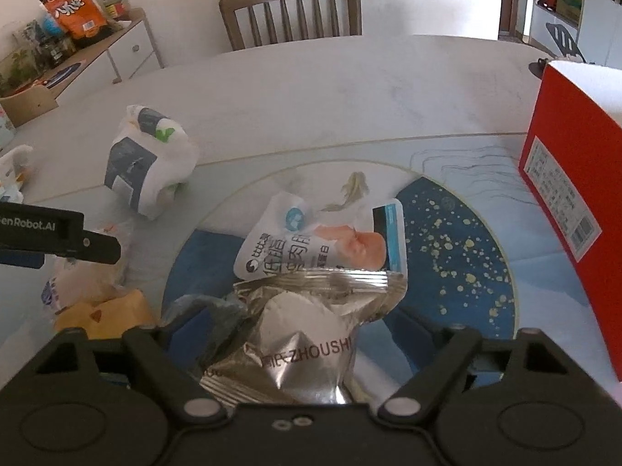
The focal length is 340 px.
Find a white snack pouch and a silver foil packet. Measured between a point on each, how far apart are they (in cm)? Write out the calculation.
White snack pouch: pixel (292, 238), depth ~ 22.7 cm
Silver foil packet: pixel (294, 356), depth ~ 15.2 cm
Difference across the image ~ 5.4 cm
Depth difference = 22.7 - 15.2 = 7.5 cm
Straight-line distance = sqrt(difference across the image**2 + depth difference**2) = sqrt(5.4**2 + 7.5**2) = 9.2 cm
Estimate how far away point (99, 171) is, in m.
0.349
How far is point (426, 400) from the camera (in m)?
0.058
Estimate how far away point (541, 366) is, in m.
0.069
